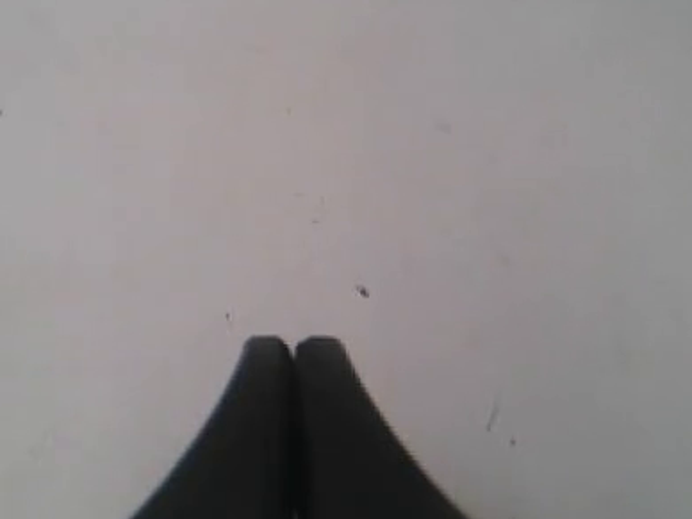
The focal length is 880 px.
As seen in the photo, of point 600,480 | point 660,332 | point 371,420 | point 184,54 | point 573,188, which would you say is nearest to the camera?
point 371,420

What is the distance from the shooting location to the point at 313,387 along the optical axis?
10.2 centimetres

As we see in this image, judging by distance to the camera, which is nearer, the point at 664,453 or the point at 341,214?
the point at 664,453

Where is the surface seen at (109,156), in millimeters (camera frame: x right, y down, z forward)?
(-82, -36, 299)

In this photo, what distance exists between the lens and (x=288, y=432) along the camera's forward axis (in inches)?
3.68

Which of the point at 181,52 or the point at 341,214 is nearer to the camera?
the point at 341,214

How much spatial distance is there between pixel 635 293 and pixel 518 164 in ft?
0.194

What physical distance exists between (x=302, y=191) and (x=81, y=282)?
7.7 cm

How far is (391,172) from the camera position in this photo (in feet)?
0.980

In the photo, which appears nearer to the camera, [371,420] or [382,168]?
[371,420]

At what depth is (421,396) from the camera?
246mm

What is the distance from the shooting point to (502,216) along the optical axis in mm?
288

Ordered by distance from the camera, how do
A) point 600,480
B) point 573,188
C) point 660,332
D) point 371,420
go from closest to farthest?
point 371,420 → point 600,480 → point 660,332 → point 573,188

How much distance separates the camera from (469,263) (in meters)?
0.275

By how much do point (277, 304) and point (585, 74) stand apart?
0.512 ft

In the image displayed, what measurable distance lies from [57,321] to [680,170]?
0.682 feet

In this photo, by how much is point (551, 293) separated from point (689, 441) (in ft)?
0.174

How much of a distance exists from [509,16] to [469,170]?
92 mm

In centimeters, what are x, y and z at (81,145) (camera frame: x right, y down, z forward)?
(-9.3, -4.0, 30.2)

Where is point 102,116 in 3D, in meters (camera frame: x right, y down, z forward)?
(-0.089, -0.052, 0.311)

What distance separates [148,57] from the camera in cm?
33.4

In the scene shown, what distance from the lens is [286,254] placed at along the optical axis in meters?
0.275

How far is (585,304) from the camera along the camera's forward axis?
0.267 m
